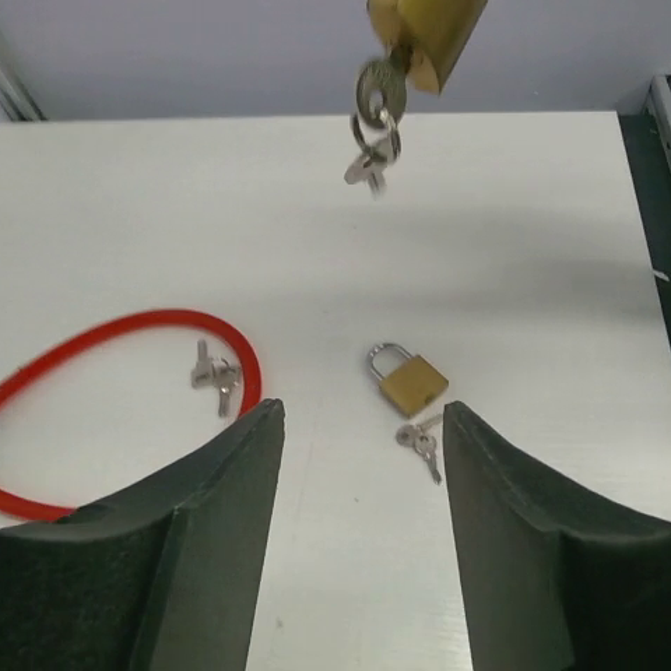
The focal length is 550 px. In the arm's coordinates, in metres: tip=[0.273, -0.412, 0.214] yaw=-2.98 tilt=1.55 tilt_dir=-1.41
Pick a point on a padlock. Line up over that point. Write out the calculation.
Padlock: at (415, 383)
Spot straight below the gripper: (401, 595)
Gap right in the picture ≈ 0.016 m
Gap up in the picture ≈ 0.128 m
Picture right, in the arm's axes = (cos(yaw), sin(yaw)) = (cos(-2.98), sin(-2.98)) = (-0.987, -0.161)
Picture up, in the arm's axes = (-sin(yaw), cos(yaw)) = (0.161, -0.987)
Move = gap right × picture right + gap up × picture up = 0.016 × (-0.987, -0.161) + 0.128 × (0.161, -0.987) = (0.005, -0.129) m
New position = tip + move = (0.273, -0.412) + (0.005, -0.129) = (0.278, -0.541) m
Distance to move = √(0.005² + (-0.129)²) = 0.129 m
Lined up already (within 0.02 m)? 0.129 ≥ 0.02, so no
